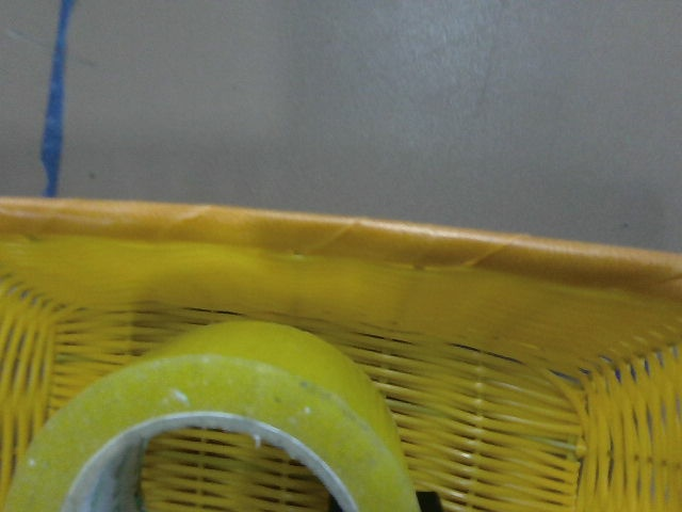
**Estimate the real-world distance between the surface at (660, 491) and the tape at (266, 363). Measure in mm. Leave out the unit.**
138

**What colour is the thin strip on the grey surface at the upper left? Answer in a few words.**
Blue

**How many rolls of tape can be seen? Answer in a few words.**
One roll

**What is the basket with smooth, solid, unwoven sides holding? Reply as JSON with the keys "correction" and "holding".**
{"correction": "The basket's sides are woven from thin strips, not smooth and solid.", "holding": "a roll of yellow tape"}

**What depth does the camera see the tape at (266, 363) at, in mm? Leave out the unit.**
114

